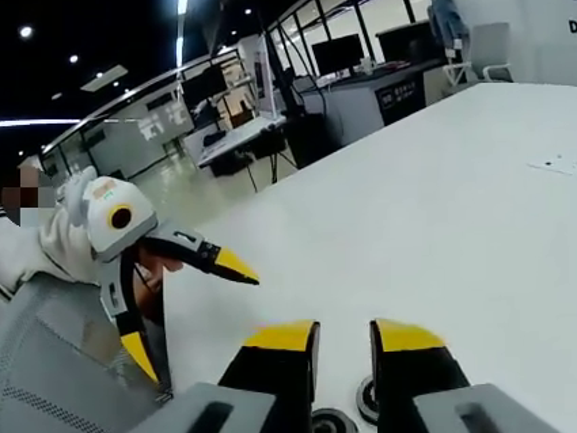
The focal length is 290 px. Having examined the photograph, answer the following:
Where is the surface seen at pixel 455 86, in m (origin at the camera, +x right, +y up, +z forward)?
(1.329, 1.048, 1.863)

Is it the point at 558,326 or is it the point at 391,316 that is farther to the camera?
the point at 391,316

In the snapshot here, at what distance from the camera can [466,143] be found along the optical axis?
0.47 meters

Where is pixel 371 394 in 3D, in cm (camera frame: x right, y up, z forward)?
(5.2, -12.8, 17.0)

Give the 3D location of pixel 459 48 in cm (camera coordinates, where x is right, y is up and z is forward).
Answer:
(133.9, 134.9, 171.5)

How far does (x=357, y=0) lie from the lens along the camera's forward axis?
10.683 ft

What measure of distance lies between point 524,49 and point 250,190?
2948mm

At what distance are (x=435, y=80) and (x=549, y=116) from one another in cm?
186.8

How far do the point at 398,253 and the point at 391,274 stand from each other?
0.114 feet

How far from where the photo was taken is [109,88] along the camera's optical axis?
4.53 m

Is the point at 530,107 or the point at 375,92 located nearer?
the point at 530,107

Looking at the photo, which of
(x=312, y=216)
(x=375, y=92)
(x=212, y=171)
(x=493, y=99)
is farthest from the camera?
(x=212, y=171)

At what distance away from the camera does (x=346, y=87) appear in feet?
6.94

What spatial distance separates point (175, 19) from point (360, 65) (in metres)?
3.15

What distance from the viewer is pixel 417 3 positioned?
251.0cm

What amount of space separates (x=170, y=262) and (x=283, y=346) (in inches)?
10.14

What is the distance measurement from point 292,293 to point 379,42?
3696 mm

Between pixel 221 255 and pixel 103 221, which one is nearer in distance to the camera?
pixel 103 221

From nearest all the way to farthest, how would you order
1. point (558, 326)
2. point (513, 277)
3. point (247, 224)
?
point (558, 326), point (513, 277), point (247, 224)

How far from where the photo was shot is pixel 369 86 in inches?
75.10

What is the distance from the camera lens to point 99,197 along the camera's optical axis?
220 millimetres

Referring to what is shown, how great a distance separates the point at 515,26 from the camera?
4.192 ft

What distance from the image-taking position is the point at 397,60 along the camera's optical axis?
2865mm
